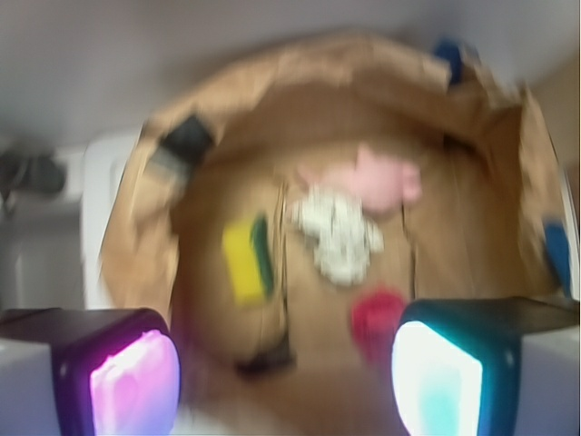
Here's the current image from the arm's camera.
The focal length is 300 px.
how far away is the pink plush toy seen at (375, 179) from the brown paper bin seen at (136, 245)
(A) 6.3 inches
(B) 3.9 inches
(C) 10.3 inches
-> A
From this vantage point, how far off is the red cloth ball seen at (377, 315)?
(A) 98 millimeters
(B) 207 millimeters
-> B
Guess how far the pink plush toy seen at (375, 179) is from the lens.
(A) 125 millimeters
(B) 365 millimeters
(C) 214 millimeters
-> C
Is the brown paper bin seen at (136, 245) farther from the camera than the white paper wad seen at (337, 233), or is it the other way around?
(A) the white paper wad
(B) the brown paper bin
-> A
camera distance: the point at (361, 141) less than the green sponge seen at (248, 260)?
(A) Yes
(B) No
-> B
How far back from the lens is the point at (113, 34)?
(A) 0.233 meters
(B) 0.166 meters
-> B
